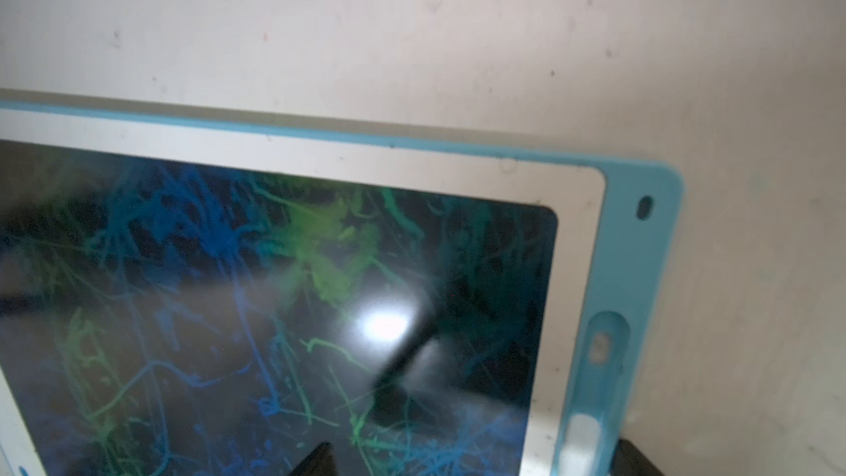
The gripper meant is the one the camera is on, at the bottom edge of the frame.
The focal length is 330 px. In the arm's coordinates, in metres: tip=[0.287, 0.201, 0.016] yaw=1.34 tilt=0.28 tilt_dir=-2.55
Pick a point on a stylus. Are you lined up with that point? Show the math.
Stylus: pixel (580, 442)
Where the gripper would land: (467, 456)
Gap right in the image ≈ 0.032 m
Gap up in the image ≈ 0.008 m
Image right, in the arm's axes = (cos(yaw), sin(yaw)) = (cos(1.34), sin(1.34)) = (0.229, 0.973)
Image up, in the arm's axes = (-sin(yaw), cos(yaw)) = (-0.973, 0.229)
Move = gap right × image right + gap up × image up = 0.032 × (0.229, 0.973) + 0.008 × (-0.973, 0.229) = (0.000, 0.033) m
Target = tip + move = (0.287, 0.201) + (0.000, 0.033) = (0.287, 0.234) m
Length of the move = √(0.000² + 0.033²) = 0.033 m
Lined up (within 0.02 m)? 0.033 ≥ 0.02, so no
